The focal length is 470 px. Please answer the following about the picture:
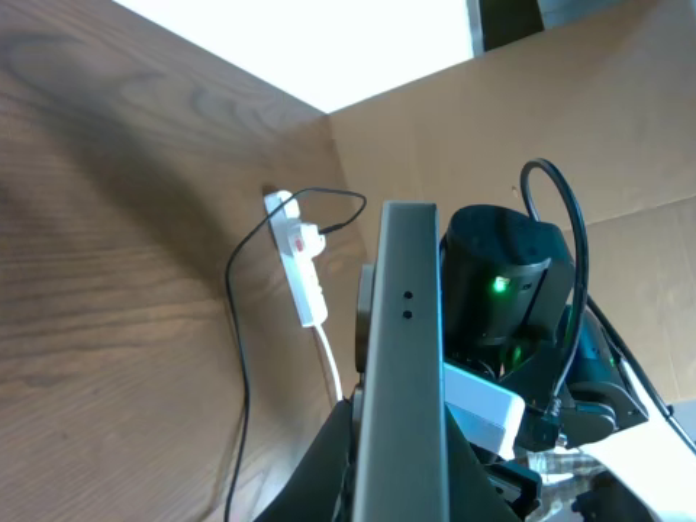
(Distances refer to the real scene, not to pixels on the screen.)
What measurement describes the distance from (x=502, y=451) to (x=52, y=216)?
36.4 centimetres

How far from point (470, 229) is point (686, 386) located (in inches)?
36.56

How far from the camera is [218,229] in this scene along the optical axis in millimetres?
574

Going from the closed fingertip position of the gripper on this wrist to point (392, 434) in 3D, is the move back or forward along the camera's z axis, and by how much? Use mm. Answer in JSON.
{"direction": "back", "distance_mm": 24}

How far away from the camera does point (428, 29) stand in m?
0.817

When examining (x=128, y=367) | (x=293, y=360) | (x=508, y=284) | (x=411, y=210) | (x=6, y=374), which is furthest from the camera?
(x=293, y=360)

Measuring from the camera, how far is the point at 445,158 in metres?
1.019

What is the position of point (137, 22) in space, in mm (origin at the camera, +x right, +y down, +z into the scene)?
(-230, -262, 531)

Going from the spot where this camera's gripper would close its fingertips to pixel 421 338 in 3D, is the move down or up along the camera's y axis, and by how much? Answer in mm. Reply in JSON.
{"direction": "up", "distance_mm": 20}

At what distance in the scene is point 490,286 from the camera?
232mm

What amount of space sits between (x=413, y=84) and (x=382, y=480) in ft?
3.490

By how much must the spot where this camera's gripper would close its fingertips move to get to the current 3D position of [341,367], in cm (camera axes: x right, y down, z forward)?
(-1.5, 14.5, 69.8)

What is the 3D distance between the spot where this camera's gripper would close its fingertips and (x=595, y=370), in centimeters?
22.2

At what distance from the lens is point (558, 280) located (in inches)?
9.33

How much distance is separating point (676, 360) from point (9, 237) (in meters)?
1.075

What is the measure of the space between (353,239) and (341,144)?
23.2 cm

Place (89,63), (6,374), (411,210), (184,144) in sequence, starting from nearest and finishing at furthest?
(411,210) → (6,374) → (89,63) → (184,144)

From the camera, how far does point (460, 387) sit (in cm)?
16.3

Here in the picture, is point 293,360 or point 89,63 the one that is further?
point 293,360

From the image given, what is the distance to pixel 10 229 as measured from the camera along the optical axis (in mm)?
339

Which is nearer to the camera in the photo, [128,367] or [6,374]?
[6,374]

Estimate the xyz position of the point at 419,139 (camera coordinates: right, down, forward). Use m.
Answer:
(0.160, -0.268, 1.035)

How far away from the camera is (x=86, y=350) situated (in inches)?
14.52

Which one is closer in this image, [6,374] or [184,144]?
[6,374]

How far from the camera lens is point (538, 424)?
0.172 m

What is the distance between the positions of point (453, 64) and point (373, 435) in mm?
1055

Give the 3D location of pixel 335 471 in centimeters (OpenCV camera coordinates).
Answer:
(-0.2, 3.0, 6.7)
